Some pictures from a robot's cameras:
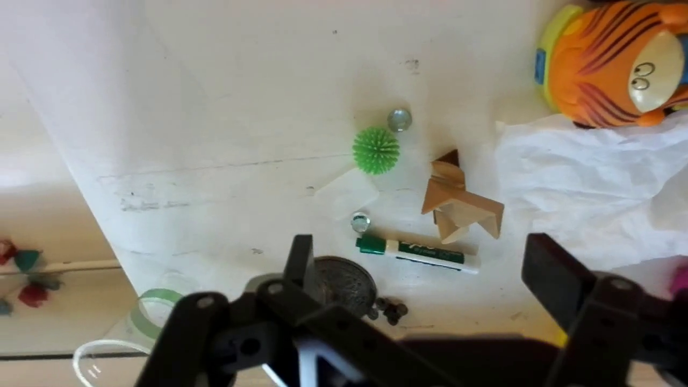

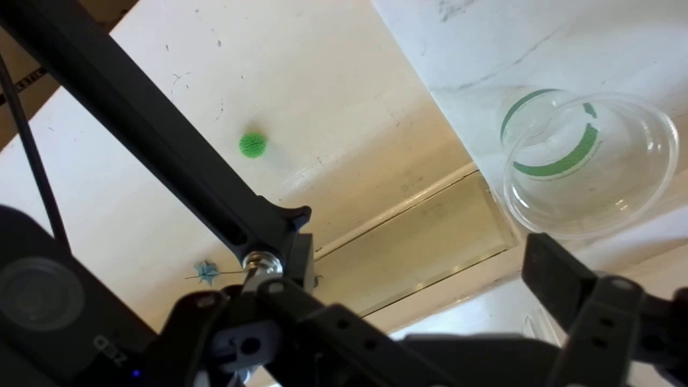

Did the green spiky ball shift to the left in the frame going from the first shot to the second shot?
yes
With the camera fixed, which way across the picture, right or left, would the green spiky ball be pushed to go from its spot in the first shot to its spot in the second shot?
left
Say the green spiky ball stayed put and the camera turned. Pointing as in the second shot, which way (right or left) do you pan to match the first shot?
left
